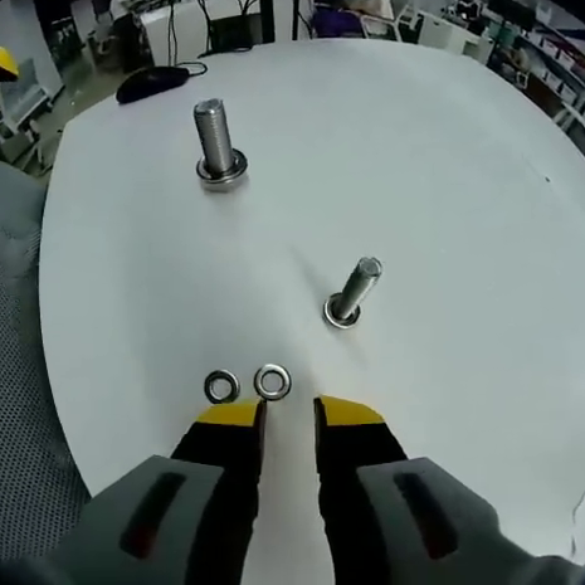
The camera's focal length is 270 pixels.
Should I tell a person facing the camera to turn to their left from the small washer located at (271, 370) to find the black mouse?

no

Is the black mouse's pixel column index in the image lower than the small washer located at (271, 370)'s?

yes

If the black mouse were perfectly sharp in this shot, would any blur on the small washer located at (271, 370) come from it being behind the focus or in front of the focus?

in front of the focus

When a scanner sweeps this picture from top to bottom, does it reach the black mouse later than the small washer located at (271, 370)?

no

